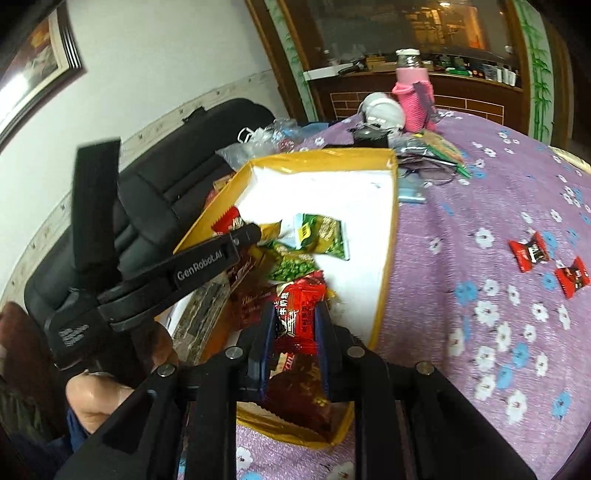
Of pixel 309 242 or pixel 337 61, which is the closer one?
pixel 309 242

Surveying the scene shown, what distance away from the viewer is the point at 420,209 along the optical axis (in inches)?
9.49

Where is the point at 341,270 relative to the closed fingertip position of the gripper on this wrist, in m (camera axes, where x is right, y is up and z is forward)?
(0.043, 0.016, 0.083)

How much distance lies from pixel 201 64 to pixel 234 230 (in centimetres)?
155.0

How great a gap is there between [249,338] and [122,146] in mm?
1355

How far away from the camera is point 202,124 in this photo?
1.033 m

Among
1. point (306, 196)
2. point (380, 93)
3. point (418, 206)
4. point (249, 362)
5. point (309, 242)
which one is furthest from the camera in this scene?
point (380, 93)

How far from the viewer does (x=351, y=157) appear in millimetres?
288

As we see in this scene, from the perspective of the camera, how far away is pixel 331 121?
4.182 ft

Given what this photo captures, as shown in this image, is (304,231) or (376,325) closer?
(376,325)

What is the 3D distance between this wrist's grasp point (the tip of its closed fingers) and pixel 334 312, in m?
0.068

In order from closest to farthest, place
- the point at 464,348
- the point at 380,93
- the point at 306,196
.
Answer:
1. the point at 464,348
2. the point at 306,196
3. the point at 380,93

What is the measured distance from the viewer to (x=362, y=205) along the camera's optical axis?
0.262 metres

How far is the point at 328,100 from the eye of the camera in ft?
3.816

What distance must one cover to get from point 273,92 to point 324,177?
1630mm

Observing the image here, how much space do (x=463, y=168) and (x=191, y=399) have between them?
15.33 inches

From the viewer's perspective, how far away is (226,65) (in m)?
1.134

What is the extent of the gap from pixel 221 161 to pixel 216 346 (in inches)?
43.57

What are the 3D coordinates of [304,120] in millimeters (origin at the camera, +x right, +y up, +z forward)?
(71, 970, 1516)

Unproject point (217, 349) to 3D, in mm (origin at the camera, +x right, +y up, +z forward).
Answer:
(-71, -92, 185)

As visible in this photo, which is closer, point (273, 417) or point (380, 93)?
point (273, 417)

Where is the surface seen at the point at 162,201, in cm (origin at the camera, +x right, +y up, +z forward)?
(-62.2, 22.4, 91.7)

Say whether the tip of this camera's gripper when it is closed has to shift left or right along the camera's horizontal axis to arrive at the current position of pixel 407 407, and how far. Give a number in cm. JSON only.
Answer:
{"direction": "right", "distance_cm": 3.9}

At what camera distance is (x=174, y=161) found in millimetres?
957

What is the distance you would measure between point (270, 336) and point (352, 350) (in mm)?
36

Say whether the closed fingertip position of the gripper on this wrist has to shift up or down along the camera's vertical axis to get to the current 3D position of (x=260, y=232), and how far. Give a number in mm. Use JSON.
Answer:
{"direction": "up", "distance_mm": 51}

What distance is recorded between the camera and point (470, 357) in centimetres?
11.8
